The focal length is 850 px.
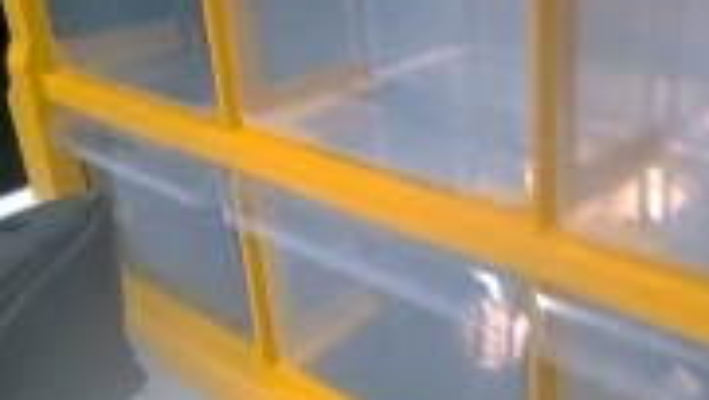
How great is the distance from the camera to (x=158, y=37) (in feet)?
1.00

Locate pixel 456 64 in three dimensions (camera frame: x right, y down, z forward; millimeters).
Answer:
(26, -34, 213)

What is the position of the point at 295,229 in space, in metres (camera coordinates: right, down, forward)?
(-0.017, 0.009, 0.267)

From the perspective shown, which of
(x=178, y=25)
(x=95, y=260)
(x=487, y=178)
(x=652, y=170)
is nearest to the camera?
(x=95, y=260)

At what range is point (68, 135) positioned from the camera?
1.201ft

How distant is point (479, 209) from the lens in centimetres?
21.5

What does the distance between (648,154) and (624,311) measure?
0.121 ft

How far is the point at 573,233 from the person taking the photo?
20.0 cm

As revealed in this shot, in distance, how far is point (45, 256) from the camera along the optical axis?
85 mm

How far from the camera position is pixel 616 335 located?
0.19m

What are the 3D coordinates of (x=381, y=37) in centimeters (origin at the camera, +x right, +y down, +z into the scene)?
(0.8, -4.4, 23.0)

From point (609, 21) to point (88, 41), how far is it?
230mm

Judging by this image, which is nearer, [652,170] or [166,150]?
[652,170]

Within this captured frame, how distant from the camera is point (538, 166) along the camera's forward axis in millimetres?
201

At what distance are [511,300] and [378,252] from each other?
0.04m

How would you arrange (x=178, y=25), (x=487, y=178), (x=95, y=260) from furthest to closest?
1. (x=178, y=25)
2. (x=487, y=178)
3. (x=95, y=260)

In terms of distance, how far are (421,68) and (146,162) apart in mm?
139

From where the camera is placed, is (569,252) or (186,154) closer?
(569,252)

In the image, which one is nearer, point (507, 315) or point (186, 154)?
point (507, 315)

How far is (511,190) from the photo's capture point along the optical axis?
21.2 centimetres

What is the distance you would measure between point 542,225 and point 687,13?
62 mm

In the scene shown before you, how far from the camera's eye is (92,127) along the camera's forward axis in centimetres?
35.0

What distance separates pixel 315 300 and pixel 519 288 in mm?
104
